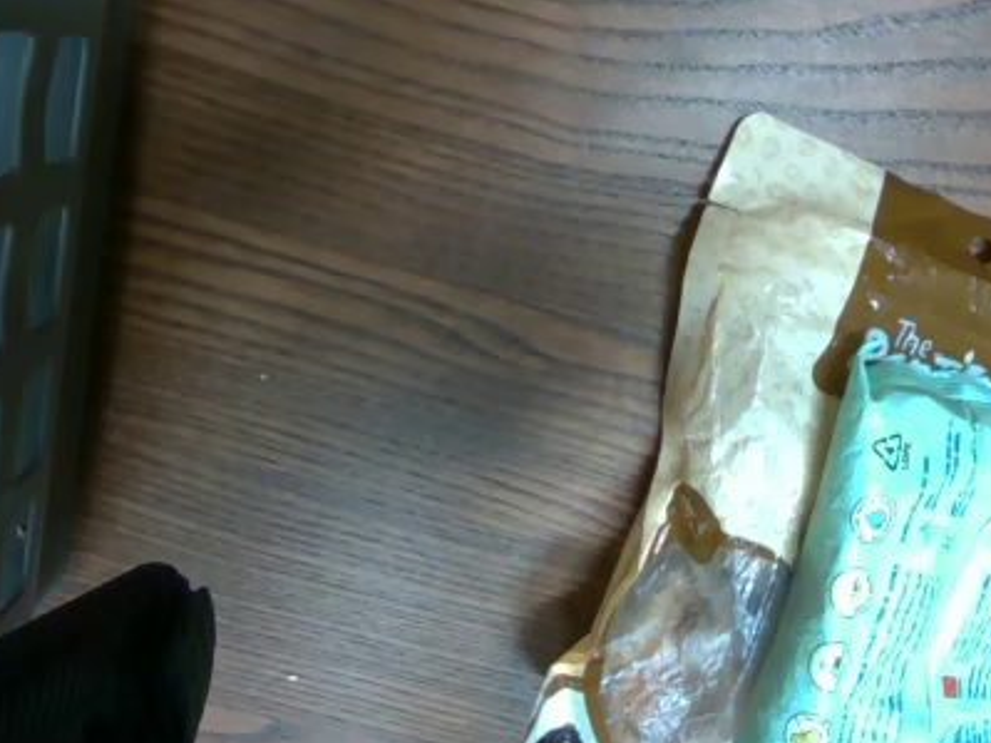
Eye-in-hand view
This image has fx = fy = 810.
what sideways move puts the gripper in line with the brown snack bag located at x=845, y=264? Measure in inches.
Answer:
Best guess: 2.8 inches right.
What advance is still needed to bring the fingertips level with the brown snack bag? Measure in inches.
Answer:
5.1 inches forward.
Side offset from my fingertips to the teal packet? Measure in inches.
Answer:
3.7 inches right or so.
